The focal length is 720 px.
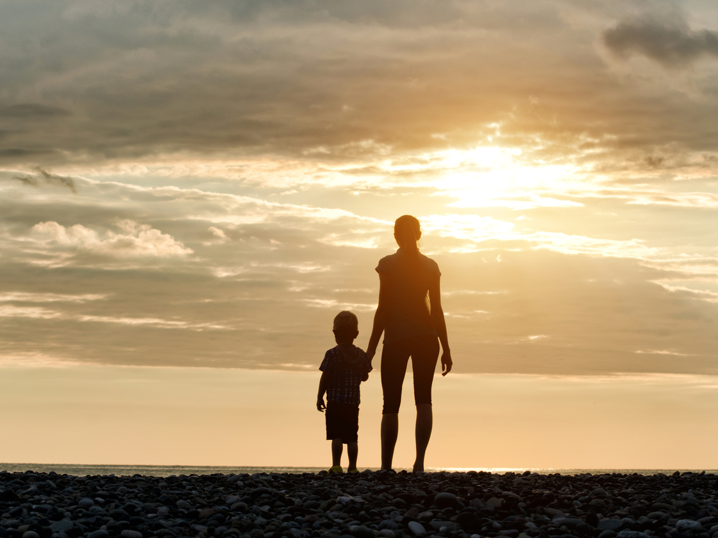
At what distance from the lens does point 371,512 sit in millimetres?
7079

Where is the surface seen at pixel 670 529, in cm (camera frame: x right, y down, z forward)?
(278, 233, 653)

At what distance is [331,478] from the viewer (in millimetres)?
9696

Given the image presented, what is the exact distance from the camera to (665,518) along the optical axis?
6.85 meters

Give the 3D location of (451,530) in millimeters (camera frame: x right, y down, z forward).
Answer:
(841, 2382, 6589)

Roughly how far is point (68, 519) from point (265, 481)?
296cm

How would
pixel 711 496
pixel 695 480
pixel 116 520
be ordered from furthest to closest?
pixel 695 480, pixel 711 496, pixel 116 520

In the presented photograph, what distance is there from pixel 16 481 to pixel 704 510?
27.2ft

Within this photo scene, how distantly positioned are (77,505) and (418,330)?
4935 millimetres

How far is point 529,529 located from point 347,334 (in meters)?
5.32

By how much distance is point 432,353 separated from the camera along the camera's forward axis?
10373 millimetres

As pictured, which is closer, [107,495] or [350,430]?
[107,495]

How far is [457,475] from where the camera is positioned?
970 centimetres

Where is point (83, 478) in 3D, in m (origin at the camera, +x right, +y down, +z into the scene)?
(-3.94, 3.01, 10.24)

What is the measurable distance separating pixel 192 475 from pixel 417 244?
190 inches

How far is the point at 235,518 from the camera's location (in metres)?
6.90

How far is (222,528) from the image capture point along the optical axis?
21.7 ft

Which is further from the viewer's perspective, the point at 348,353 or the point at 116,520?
the point at 348,353

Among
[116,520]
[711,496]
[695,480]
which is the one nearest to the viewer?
[116,520]

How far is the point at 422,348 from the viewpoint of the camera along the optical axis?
10.3 m

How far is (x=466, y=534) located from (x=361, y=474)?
142 inches

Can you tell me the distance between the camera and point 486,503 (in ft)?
24.8

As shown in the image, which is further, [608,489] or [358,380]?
[358,380]
